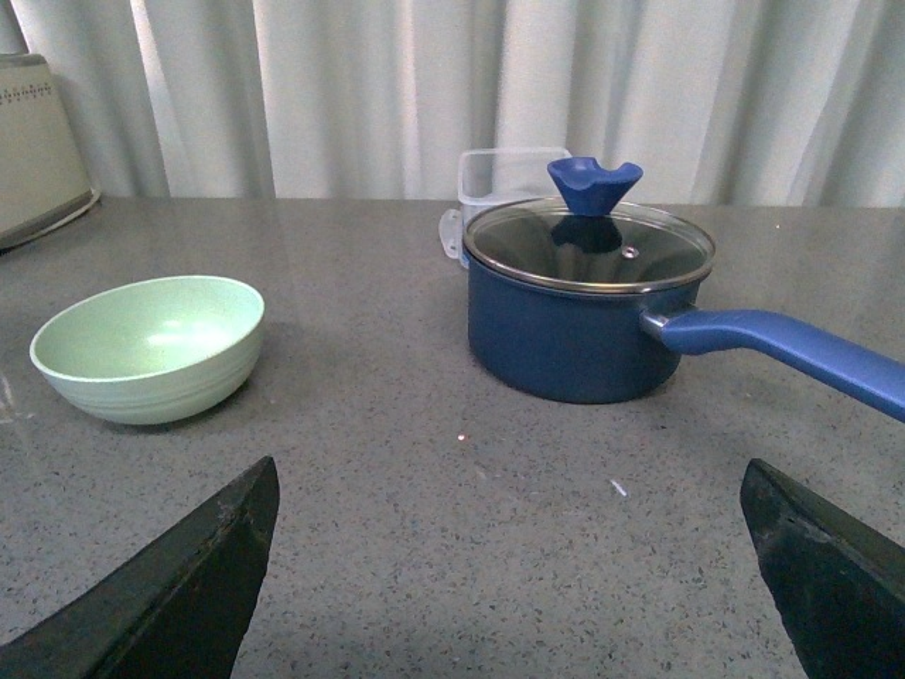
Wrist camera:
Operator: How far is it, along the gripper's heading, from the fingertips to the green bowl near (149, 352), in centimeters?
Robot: 27.1 centimetres
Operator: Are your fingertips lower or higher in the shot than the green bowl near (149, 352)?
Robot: lower
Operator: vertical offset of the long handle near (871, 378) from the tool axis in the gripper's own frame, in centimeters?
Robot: down by 6.0 centimetres
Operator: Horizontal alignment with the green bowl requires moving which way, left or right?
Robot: left
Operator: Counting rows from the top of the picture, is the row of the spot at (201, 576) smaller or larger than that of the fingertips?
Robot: larger
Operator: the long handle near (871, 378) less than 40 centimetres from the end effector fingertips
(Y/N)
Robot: Y
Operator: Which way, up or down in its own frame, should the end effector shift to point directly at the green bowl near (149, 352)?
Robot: down
